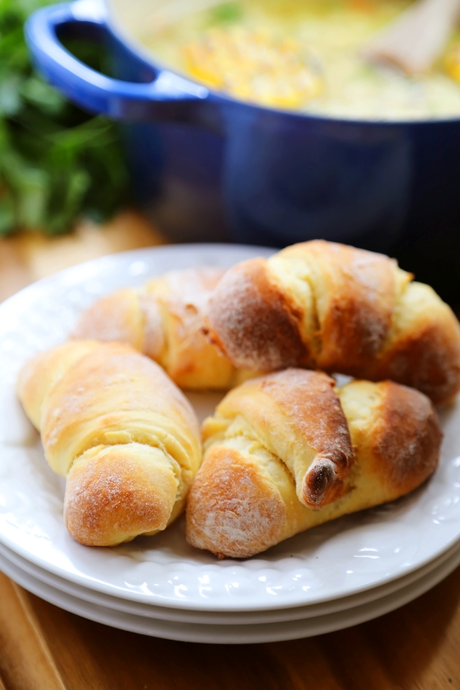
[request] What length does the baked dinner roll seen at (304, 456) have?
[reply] 10.5 centimeters
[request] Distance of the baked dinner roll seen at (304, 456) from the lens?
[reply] 41.9 centimeters
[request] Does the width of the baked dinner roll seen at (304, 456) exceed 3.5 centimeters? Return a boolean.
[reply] true
